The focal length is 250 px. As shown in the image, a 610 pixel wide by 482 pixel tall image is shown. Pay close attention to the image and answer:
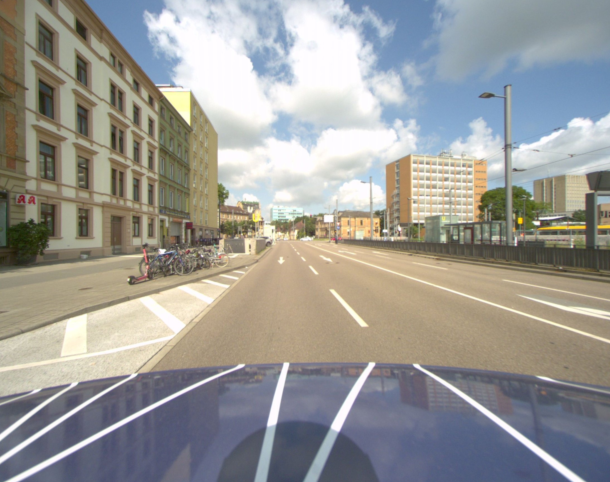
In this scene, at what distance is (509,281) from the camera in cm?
926

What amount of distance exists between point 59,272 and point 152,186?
1659cm

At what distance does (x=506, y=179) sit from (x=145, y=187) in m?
27.6

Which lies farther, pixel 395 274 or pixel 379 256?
pixel 379 256

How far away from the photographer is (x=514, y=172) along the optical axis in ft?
43.4

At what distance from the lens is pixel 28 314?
185 inches

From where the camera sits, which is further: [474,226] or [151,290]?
[474,226]

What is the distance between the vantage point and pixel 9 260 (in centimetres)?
1128

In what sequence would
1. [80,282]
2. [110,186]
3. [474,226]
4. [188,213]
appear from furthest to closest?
[188,213] → [474,226] → [110,186] → [80,282]

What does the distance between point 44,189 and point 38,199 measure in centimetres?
69

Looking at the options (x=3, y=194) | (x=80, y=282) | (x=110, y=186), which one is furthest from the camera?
(x=110, y=186)

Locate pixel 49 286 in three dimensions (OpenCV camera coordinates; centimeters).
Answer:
(-869, 154, 798)

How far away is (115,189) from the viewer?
19054mm

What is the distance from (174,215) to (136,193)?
7126 millimetres

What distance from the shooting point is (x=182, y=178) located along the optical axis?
32470 mm

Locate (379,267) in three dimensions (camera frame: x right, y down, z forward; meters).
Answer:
(3.53, 1.25, 12.56)

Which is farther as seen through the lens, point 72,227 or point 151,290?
point 72,227

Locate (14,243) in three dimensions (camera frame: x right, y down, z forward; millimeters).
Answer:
(-13687, 145, 10936)

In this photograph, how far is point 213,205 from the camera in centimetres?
4690

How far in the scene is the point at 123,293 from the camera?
6625 mm

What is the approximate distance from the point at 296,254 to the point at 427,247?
1024 cm

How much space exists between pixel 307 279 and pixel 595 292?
8169 millimetres

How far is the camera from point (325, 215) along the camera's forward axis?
5579 cm
